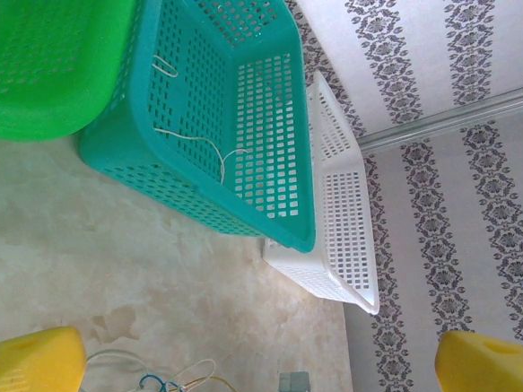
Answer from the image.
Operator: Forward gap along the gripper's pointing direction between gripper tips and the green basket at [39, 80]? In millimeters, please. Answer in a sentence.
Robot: Along the tool axis, the green basket at [39, 80] sits beyond the tool tip by 132mm.
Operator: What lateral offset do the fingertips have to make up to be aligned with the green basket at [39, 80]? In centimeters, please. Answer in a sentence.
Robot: The lateral offset of the green basket at [39, 80] from the gripper fingertips is 12.0cm left.
